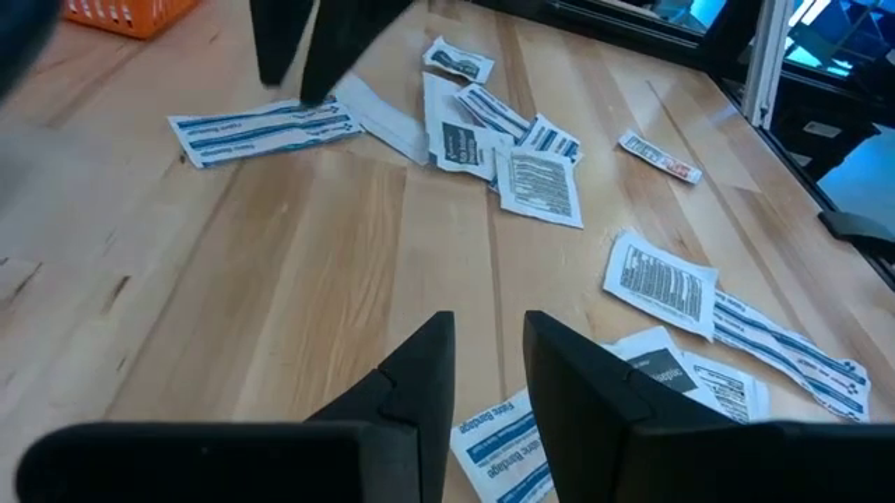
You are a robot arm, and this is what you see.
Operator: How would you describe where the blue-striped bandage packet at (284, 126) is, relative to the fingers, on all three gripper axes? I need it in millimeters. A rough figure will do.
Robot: Looks like 97 mm to the left, 38 mm up and 148 mm forward.
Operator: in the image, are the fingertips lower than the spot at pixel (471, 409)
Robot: No.
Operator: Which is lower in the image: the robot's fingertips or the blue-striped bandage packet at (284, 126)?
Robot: The robot's fingertips are lower in the image.
